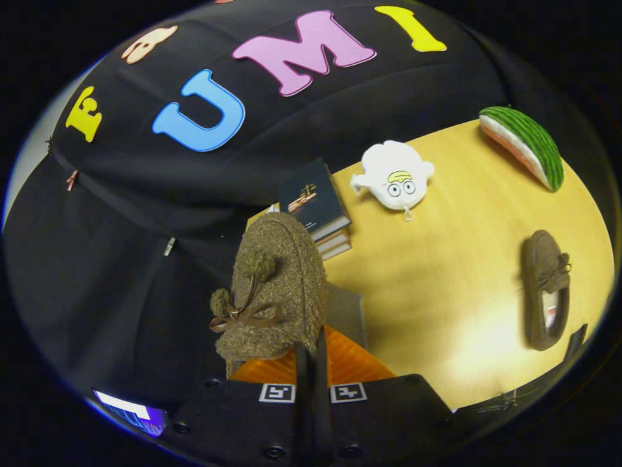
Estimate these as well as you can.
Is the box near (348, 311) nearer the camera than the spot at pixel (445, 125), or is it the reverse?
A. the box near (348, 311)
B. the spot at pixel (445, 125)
A. the box near (348, 311)
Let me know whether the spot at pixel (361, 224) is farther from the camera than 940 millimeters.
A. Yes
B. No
B. No
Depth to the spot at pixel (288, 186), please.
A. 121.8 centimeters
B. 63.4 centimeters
B. 63.4 centimeters
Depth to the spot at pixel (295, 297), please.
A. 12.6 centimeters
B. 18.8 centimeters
A. 12.6 centimeters
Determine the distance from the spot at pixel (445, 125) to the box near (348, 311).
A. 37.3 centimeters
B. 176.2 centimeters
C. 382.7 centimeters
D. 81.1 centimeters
D. 81.1 centimeters
